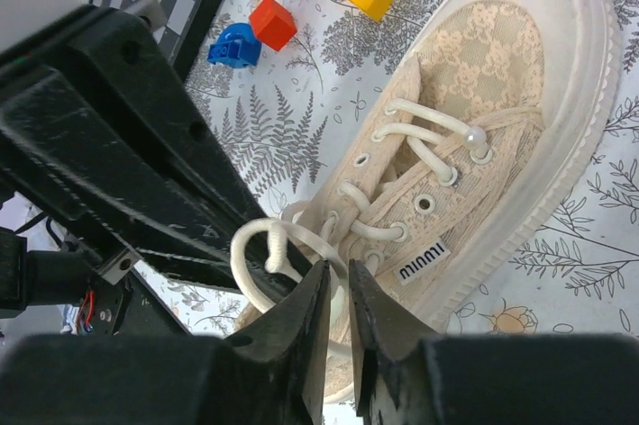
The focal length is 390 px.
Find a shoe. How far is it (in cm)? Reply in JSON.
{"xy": [462, 164], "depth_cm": 16.4}
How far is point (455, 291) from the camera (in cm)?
19.3
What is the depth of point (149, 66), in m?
0.128
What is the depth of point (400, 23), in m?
0.257
